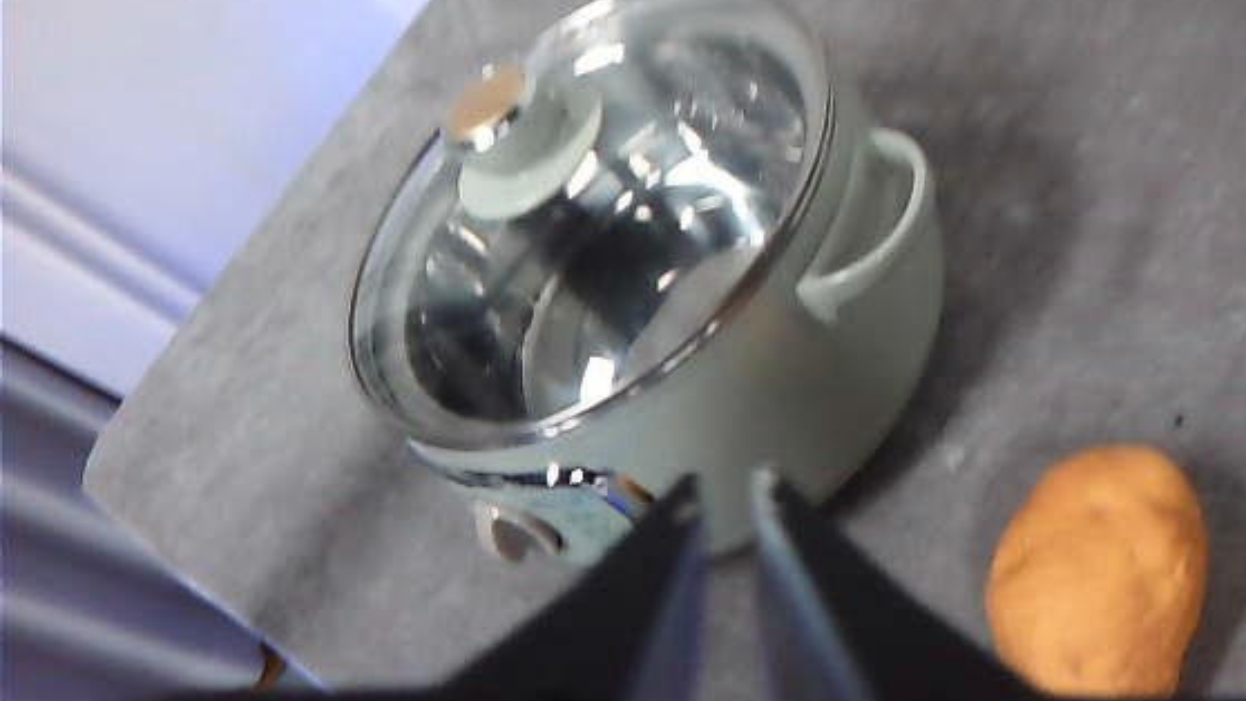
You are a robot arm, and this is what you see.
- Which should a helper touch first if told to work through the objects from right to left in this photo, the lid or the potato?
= the potato
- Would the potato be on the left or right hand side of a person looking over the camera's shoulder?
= right
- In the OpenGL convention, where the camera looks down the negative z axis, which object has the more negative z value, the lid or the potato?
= the lid
